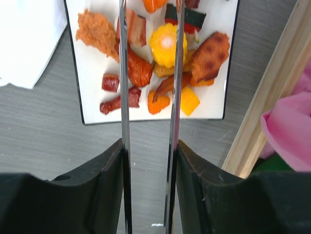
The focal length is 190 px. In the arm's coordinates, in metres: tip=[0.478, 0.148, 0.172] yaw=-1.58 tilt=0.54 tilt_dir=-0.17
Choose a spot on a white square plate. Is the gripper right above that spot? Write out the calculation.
White square plate: at (92, 105)
Where the gripper would land: (142, 99)
Gap right in the picture ≈ -0.072 m
Gap up in the picture ≈ -0.006 m
Picture right, in the arm's axes = (cos(yaw), sin(yaw)) = (cos(-1.58), sin(-1.58)) = (-0.009, -1.000)
Picture up, in the arm's axes = (-sin(yaw), cos(yaw)) = (1.000, -0.009)
Move = gap right × picture right + gap up × picture up = -0.072 × (-0.009, -1.000) + (-0.006) × (1.000, -0.009) = (-0.005, 0.072) m
Target = tip + move = (0.478, 0.148) + (-0.005, 0.072) = (0.473, 0.220) m
Length of the move = √((-0.005)² + 0.072²) = 0.072 m
Lined up (within 0.02 m)? 0.072 ≥ 0.02, so no
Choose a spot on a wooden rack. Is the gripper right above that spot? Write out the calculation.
Wooden rack: at (265, 97)
Where the gripper would land: (142, 99)
Gap right in the picture ≈ 0.182 m
Gap up in the picture ≈ 0.002 m
Picture right, in the arm's axes = (cos(yaw), sin(yaw)) = (cos(-1.58), sin(-1.58)) = (-0.009, -1.000)
Picture up, in the arm's axes = (-sin(yaw), cos(yaw)) = (1.000, -0.009)
Move = gap right × picture right + gap up × picture up = 0.182 × (-0.009, -1.000) + 0.002 × (1.000, -0.009) = (0.000, -0.182) m
Target = tip + move = (0.478, 0.148) + (0.000, -0.182) = (0.478, -0.034) m
Length of the move = √(0.000² + (-0.182)²) = 0.182 m
Lined up (within 0.02 m)? 0.182 ≥ 0.02, so no
